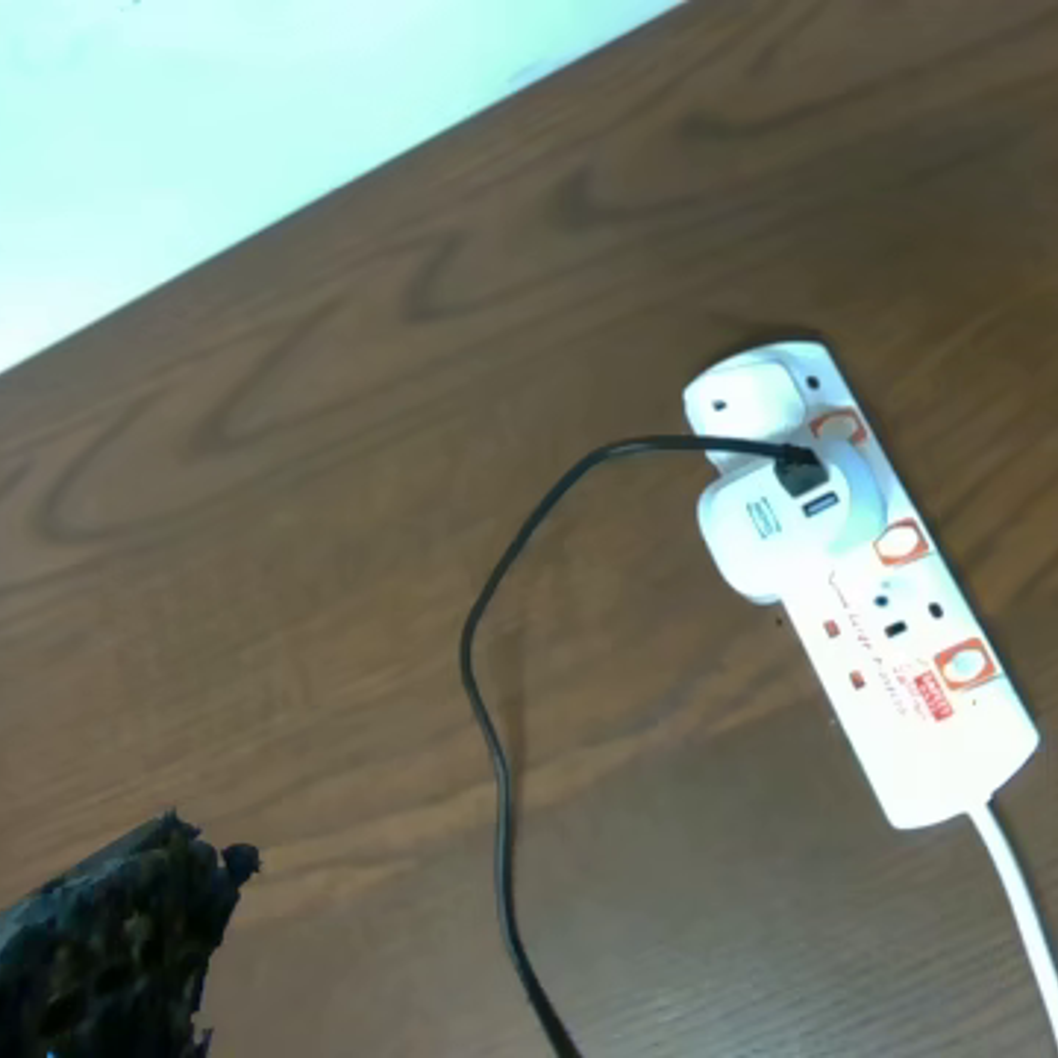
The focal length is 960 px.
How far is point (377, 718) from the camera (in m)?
0.449
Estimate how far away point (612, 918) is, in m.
0.402
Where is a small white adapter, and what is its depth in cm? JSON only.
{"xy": [818, 539], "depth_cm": 36.3}
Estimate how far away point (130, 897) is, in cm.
8.2
